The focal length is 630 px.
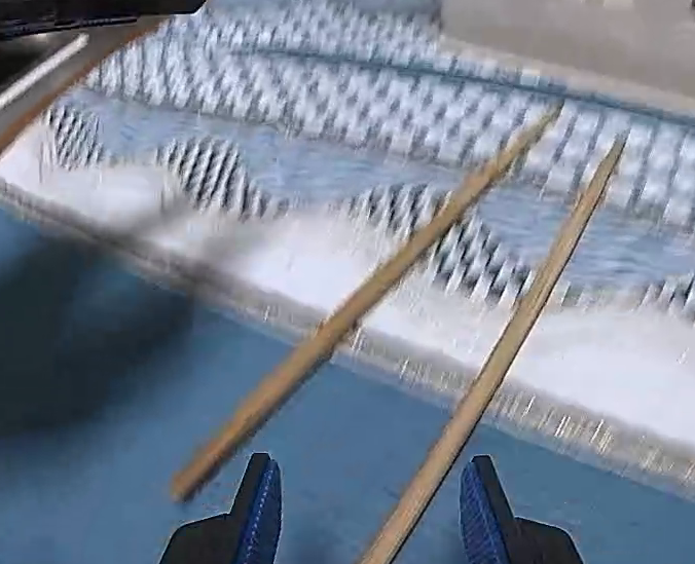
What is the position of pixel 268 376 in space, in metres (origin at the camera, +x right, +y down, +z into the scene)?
(-0.027, 0.032, 0.213)

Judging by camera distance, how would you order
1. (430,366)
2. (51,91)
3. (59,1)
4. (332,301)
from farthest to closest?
1. (51,91)
2. (332,301)
3. (430,366)
4. (59,1)

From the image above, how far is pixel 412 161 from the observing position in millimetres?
277

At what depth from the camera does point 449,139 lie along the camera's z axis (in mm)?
284

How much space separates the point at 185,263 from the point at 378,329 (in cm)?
9.3

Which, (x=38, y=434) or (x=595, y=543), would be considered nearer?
(x=595, y=543)

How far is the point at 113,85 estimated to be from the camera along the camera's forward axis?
398 millimetres

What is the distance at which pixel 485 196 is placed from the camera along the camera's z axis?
0.253 m

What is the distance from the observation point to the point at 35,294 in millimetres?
270

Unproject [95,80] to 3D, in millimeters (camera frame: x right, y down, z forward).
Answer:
(-179, -144, 408)

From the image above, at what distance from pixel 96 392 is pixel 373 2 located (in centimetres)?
32.1

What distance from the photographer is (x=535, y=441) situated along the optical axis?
6.95 inches

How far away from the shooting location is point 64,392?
8.87 inches

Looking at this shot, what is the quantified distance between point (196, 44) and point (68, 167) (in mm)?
131

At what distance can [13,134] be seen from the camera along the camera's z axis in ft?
1.416

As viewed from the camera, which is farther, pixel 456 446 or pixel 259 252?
pixel 259 252

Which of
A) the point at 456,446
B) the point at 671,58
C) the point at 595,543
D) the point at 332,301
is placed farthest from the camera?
the point at 671,58

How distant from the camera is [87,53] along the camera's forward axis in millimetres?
519

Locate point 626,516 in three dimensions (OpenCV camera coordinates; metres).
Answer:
(0.077, 0.064, 0.154)

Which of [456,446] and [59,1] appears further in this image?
[456,446]

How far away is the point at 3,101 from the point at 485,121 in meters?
0.436

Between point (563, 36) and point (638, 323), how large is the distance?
0.518ft

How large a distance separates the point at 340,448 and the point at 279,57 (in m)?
0.261
